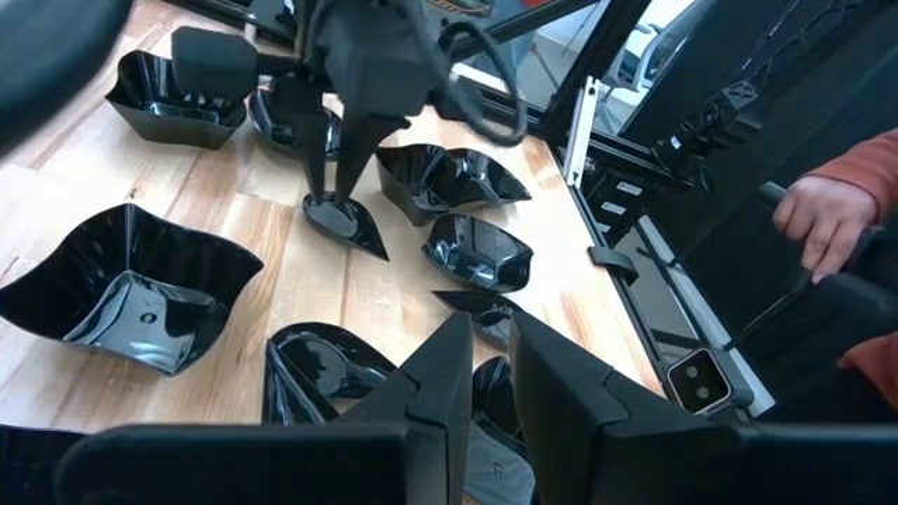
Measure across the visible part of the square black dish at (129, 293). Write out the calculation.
Real span ≈ 7.4 cm
Opposite edges: (104, 349), (154, 216)
Apparent span = √((154 - 104)² + (349 - 216)²) = 142 px
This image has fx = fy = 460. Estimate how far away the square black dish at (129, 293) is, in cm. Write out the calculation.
Distance from the camera = focal length × real span / apparent span = 460 × 7.4 / 142 = 24.0 cm
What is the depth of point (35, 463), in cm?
16.7
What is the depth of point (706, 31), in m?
2.402
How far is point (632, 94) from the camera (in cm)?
309.8
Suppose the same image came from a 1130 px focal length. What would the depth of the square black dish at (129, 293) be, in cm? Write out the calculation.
Distance from the camera = focal length × real span / apparent span = 1130 × 7.4 / 142 = 58.9 cm
